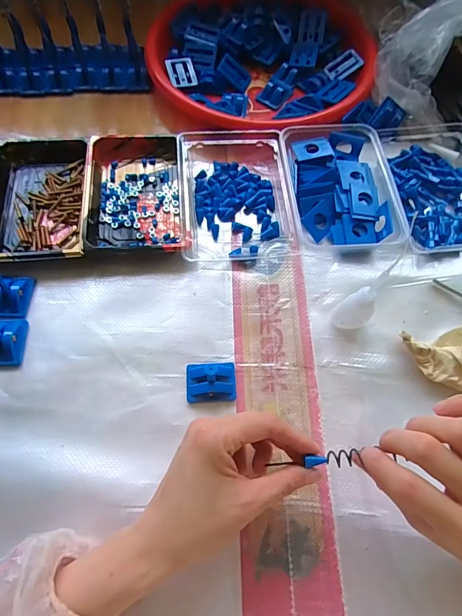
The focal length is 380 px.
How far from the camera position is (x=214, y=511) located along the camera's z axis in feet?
0.806

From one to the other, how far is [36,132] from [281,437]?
46.7 cm

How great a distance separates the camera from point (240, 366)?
0.357m

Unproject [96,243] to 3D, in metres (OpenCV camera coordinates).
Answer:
(-0.142, -0.068, 0.402)

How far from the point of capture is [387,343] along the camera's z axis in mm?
369

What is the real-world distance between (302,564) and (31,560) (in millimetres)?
189

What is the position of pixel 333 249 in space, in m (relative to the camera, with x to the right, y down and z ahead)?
(0.111, -0.064, 0.413)

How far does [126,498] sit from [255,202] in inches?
12.65

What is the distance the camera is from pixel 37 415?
331mm

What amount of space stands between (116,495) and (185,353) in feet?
0.426

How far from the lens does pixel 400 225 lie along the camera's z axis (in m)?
0.394

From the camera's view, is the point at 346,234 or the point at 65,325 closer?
the point at 65,325

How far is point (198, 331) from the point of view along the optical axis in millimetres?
372

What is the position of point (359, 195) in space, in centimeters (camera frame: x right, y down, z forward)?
(14.1, -12.4, 41.9)

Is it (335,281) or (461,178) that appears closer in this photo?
(335,281)

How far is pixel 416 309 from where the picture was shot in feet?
1.265

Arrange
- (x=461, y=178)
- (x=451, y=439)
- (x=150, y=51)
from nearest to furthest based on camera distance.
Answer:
(x=451, y=439), (x=461, y=178), (x=150, y=51)

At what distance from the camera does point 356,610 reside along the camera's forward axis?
10.99 inches

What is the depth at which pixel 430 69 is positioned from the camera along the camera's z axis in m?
0.454

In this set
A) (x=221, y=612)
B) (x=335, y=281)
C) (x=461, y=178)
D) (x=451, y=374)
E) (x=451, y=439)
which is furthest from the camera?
(x=461, y=178)

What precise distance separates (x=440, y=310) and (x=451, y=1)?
1.186 ft

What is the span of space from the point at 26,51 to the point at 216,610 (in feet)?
2.215

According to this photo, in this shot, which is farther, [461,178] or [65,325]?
[461,178]
